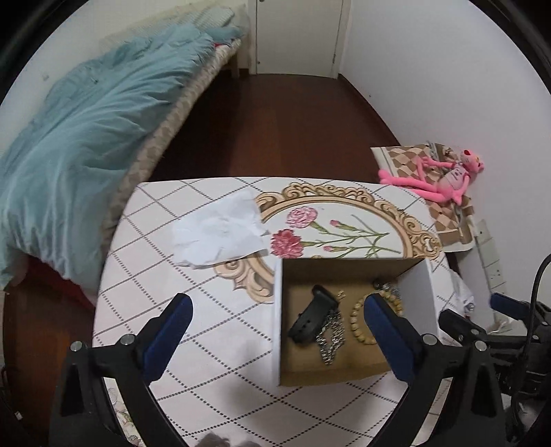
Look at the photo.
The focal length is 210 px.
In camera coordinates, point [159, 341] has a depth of 2.7 in.
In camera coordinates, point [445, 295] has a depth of 9.6 in.
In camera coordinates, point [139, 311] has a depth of 8.8 in.
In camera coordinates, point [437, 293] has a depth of 9.8 in.
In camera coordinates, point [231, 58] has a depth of 56.1 in.
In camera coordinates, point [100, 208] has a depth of 9.9 in.
